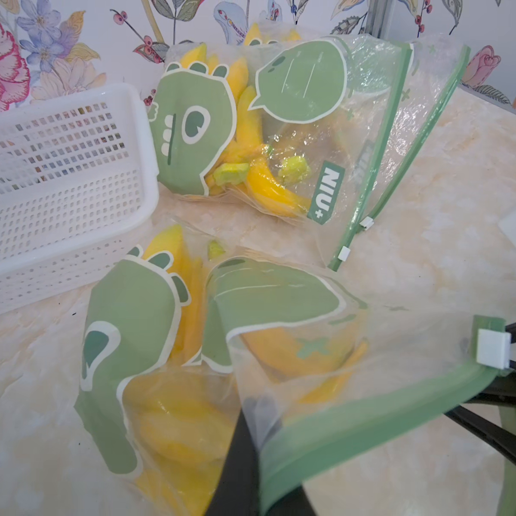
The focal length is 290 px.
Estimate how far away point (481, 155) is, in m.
0.420
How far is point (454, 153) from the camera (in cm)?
42.7
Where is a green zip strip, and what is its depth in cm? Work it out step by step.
Position in the image: (397, 88)
Edges: (336, 270), (411, 47)
Size in pixels = sqrt((411 - 336)^2 + (270 - 47)^2) = 235 px
Actual size ≈ 26.4 cm
Depth = focal length * actual size / size in pixels = 290 * 26.4 / 235 = 32.6 cm
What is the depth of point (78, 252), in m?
0.280
